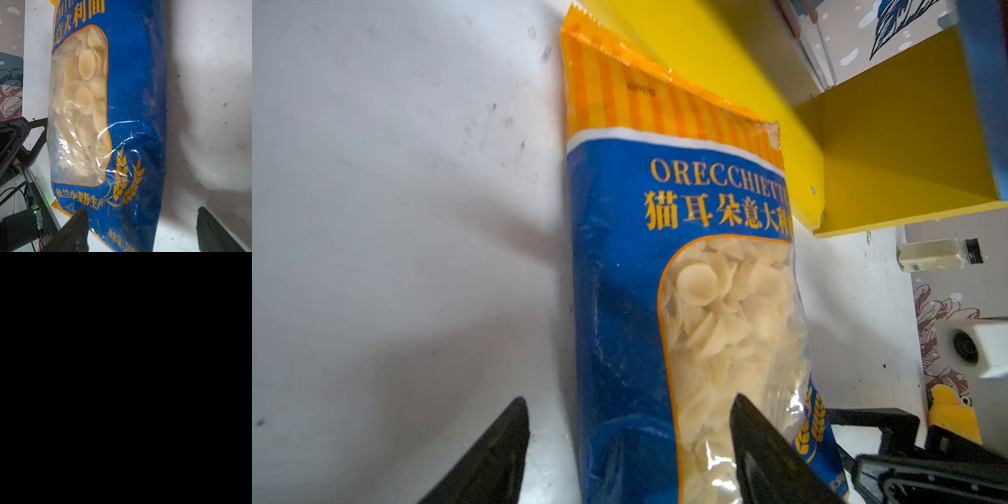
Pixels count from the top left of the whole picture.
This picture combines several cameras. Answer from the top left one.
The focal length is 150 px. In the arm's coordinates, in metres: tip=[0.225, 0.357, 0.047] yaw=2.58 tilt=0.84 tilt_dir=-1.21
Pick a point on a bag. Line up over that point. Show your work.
Bag: at (133, 89)
Going straight down, the gripper lands at: (143, 214)
Error right in the image ≈ -0.006 m
Error up in the image ≈ 0.074 m
Image right, in the arm's axes = (cos(yaw), sin(yaw)) = (cos(2.58), sin(2.58)) = (-0.846, 0.533)
Image up, in the arm's axes = (-sin(yaw), cos(yaw)) = (-0.533, -0.846)
Move = error right * image right + error up * image up = -0.006 * (-0.846, 0.533) + 0.074 * (-0.533, -0.846) = (-0.034, -0.066) m
Goal = tip + move = (0.225, 0.357) + (-0.034, -0.066) = (0.191, 0.291) m
Length of the move = sqrt((-0.034)^2 + (-0.066)^2) = 0.074 m
Lined up before moving (within 0.02 m)? 0.074 >= 0.02, so no
